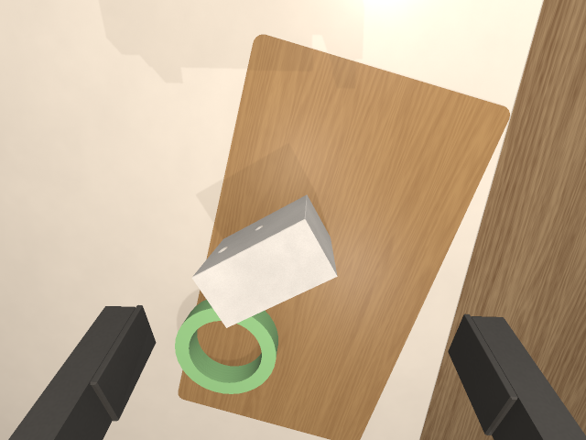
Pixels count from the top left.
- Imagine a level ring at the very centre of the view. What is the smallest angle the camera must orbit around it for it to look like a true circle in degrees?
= 17
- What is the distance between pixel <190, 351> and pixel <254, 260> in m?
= 0.17
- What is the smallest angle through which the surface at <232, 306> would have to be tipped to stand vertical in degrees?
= 90
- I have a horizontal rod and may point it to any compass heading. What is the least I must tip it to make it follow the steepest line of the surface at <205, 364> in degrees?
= 90
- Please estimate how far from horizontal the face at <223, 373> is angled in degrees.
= 90
